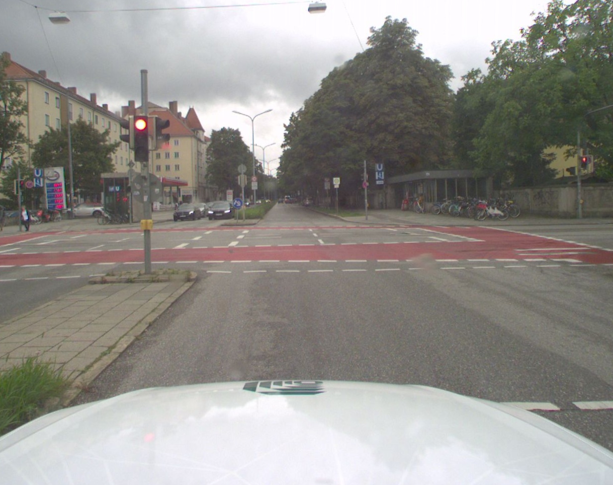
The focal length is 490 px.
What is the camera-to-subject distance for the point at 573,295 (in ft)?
25.4

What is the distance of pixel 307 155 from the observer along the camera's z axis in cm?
4619

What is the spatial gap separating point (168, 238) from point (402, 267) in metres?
11.9

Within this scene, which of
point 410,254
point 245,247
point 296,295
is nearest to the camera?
point 296,295

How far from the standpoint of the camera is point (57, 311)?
21.4 feet

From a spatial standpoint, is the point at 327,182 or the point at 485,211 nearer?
the point at 485,211

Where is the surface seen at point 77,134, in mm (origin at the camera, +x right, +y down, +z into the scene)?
(-23986, -11078, 48712)

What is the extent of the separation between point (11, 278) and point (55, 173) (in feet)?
127

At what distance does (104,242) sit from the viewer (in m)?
18.9

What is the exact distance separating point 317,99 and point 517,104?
30.2 m

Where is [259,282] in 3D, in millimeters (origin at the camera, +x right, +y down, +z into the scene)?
(-879, 703, 8910)

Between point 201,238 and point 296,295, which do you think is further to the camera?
point 201,238

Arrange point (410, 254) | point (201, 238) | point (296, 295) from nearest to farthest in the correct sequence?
point (296, 295), point (410, 254), point (201, 238)

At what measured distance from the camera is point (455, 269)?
10470 mm

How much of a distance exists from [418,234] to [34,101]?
5390cm

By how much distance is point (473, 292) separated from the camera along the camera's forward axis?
798cm

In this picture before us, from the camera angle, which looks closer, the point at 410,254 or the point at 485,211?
the point at 410,254

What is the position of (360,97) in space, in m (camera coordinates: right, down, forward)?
(5.71, -15.36, 51.59)

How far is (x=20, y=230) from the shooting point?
28.7 meters

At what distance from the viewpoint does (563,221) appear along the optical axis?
83.9ft

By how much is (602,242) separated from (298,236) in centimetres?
1010

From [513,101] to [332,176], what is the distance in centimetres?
2510

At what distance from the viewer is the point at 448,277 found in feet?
31.1
